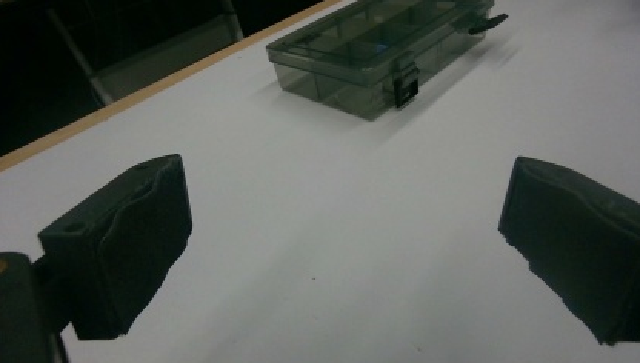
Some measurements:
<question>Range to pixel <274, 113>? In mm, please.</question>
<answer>It's about 320 mm away.</answer>
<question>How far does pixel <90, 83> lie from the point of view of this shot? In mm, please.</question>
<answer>The depth is 1462 mm.</answer>
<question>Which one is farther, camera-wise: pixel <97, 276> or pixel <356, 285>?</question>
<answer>Pixel <356, 285>, it's more distant.</answer>
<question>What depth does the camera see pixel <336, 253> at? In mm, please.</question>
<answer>About 186 mm from the camera.</answer>
